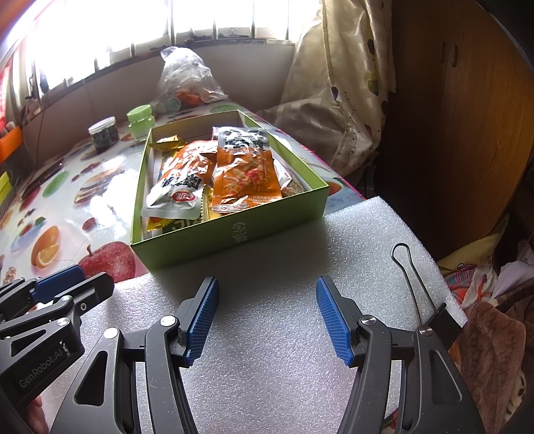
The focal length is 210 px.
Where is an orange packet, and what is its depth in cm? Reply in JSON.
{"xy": [245, 181], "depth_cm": 15.9}
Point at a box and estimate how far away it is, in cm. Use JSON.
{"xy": [204, 238], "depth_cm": 13.0}
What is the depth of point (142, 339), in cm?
6.3
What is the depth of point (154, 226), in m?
0.144
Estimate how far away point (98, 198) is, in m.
0.200
